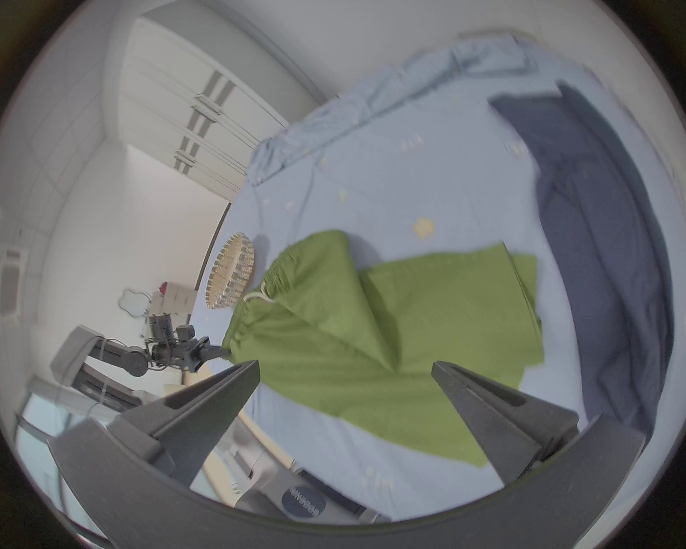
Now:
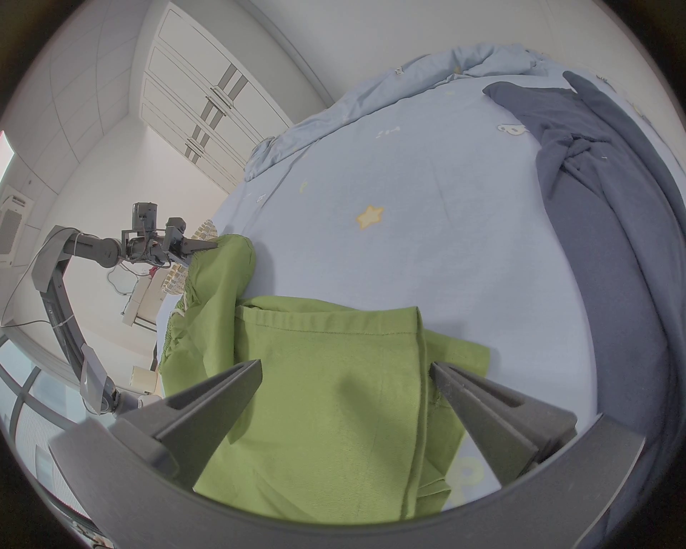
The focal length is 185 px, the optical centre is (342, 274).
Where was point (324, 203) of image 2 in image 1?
[376, 214]
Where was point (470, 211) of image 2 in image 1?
[493, 223]
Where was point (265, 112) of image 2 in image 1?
[256, 114]
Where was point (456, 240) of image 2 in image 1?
[488, 244]
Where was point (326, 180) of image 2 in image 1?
[367, 191]
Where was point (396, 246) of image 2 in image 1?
[451, 250]
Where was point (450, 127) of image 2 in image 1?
[466, 142]
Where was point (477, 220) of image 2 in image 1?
[498, 230]
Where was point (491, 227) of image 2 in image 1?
[507, 234]
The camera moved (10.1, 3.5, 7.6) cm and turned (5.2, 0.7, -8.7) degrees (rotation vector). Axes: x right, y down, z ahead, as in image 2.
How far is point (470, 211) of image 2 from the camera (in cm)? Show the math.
Match in image 1: (493, 223)
Lens distortion: too large to triangulate
Depth ≈ 13.5 cm
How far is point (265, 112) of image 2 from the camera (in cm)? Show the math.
Match in image 1: (256, 114)
Lens distortion: too large to triangulate
Depth ≈ 96.2 cm
